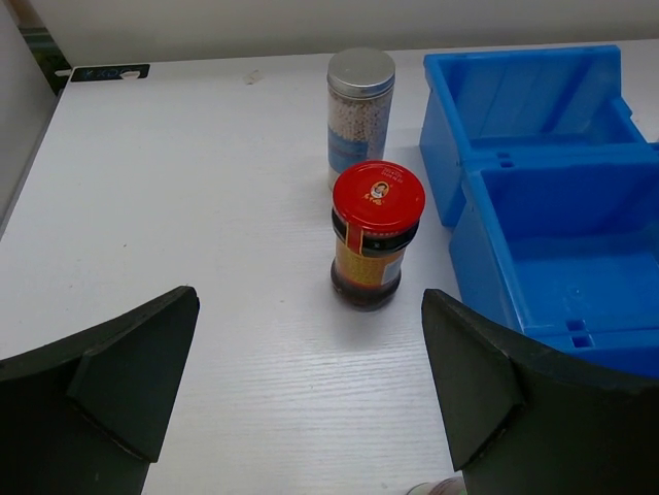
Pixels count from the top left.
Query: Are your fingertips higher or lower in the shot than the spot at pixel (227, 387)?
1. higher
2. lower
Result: 1
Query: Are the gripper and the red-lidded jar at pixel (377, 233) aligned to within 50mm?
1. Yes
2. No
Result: 2
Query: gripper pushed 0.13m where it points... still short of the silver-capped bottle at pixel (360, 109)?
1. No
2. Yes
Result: 2
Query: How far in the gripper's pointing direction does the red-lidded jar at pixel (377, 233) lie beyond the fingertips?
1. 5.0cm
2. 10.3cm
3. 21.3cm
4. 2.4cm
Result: 2
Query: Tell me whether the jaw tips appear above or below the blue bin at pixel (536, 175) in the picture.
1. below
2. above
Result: 1
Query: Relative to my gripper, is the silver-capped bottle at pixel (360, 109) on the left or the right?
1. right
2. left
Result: 1
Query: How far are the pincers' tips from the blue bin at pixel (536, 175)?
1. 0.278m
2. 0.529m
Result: 1
